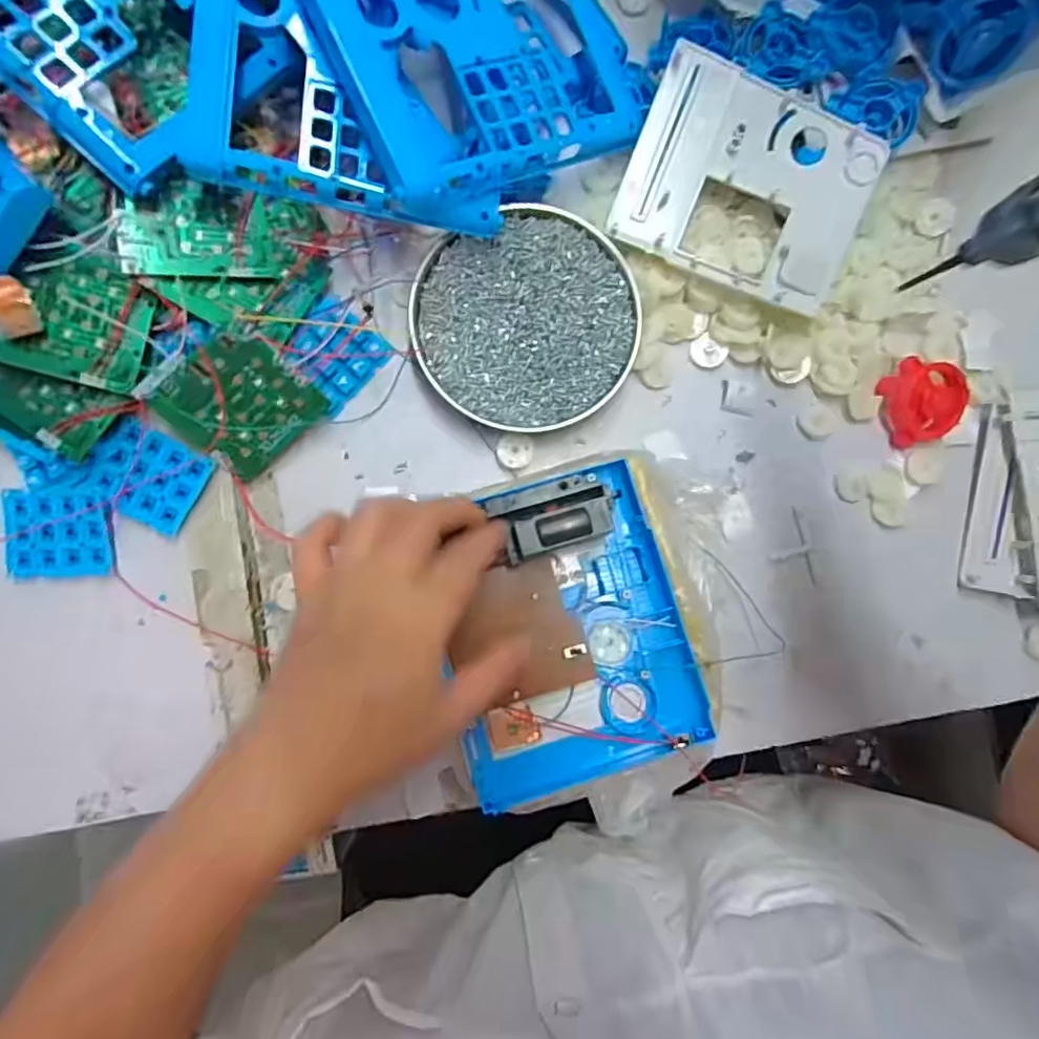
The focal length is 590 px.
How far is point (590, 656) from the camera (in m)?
0.304
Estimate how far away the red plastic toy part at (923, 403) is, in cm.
37.7
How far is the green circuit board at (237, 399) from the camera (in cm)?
33.6
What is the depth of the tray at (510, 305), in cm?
36.5
